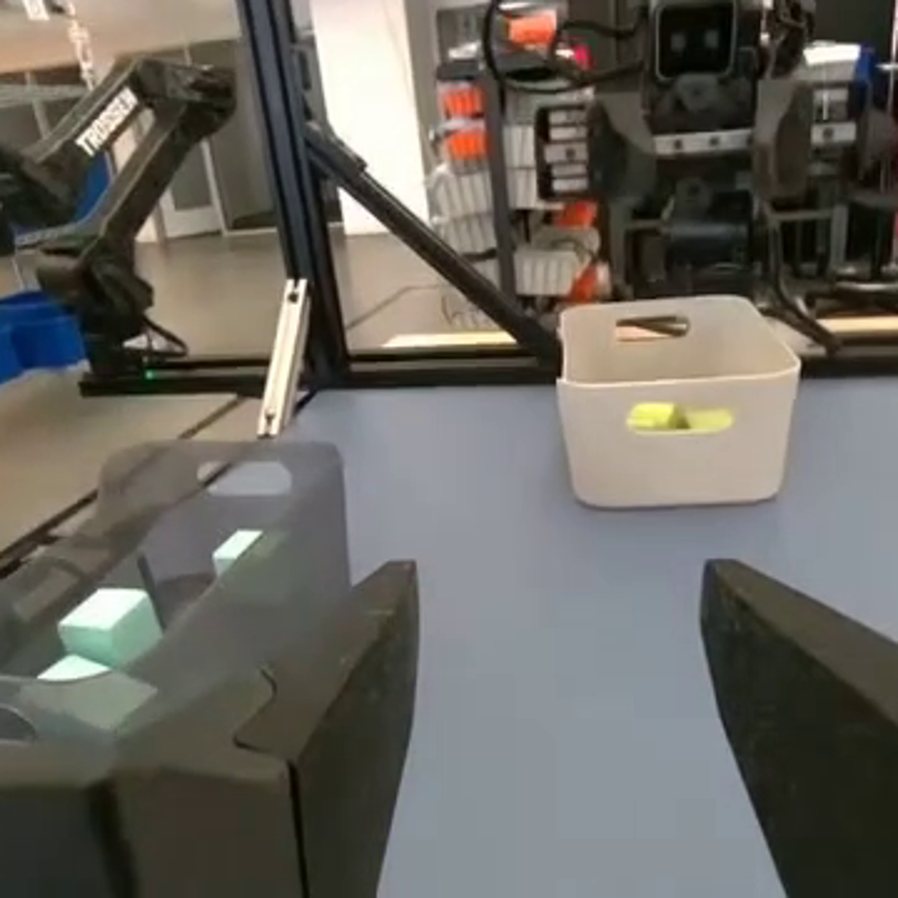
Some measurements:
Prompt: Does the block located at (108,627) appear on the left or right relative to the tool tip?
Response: left

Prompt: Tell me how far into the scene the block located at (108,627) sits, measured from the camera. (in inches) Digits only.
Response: 13.7

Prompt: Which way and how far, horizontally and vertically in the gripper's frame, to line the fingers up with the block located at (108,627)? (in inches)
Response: left by 6.7, then down by 5.4

